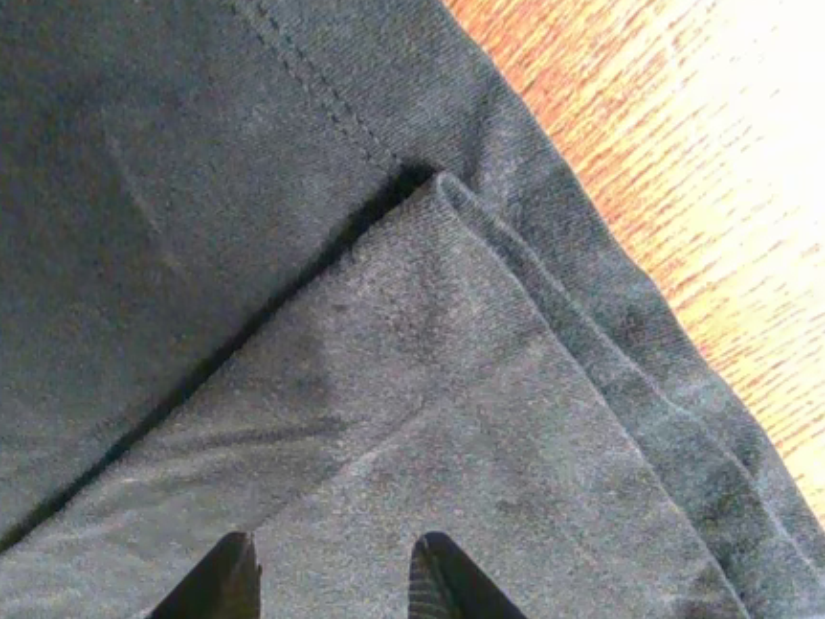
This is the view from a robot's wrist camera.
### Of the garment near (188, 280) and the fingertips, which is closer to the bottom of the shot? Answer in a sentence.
The fingertips are nearer the bottom of the shot than the garment near (188, 280).

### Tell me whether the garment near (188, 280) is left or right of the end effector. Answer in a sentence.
Horizontally, the garment is offset from the gripper to the left.

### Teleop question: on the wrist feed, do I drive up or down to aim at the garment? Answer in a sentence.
For the jaws to point directly at the garment, the camera frame direction is up.

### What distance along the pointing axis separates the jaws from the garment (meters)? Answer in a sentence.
To be level with the garment, the gripper must still advance 0.047 meters.

